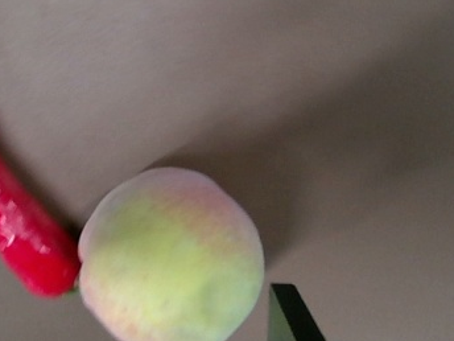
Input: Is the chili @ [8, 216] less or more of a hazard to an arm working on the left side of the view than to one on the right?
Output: more
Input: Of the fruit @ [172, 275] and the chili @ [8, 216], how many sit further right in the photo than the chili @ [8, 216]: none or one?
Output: one
